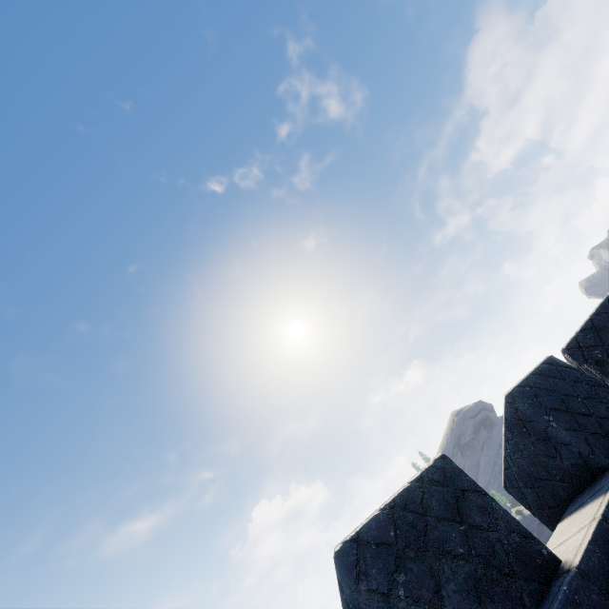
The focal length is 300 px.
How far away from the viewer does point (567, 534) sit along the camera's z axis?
2506mm

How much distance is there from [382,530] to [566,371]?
3.31 m

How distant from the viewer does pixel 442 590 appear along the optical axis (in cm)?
198

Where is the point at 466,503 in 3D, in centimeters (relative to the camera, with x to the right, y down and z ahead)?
(130, 160, 244)

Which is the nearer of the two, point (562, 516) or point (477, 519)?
point (477, 519)

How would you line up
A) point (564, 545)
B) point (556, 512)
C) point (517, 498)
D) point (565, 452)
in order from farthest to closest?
1. point (517, 498)
2. point (556, 512)
3. point (565, 452)
4. point (564, 545)

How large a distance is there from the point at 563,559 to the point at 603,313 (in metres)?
4.25

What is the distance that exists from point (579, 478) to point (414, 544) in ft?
7.05

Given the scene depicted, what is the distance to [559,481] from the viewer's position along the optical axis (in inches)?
126

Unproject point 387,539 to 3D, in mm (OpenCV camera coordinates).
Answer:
(599, 1688, 2191)

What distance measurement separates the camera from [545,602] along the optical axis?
191 cm

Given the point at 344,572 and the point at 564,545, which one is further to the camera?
the point at 564,545

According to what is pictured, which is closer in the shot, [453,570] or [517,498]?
[453,570]

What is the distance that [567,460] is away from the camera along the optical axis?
10.1 ft

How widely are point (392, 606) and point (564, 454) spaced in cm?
245

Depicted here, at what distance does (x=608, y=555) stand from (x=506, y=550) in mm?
580

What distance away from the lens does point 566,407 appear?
11.0ft

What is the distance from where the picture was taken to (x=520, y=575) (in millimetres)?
2080

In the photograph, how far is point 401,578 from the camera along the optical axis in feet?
6.61

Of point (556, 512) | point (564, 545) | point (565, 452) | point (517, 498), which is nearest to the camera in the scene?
point (564, 545)

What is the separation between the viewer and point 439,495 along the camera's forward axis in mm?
2475

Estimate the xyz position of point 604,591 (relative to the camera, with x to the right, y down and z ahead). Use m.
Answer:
(1.80, 1.72, 1.82)

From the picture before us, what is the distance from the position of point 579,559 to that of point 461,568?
0.73 meters
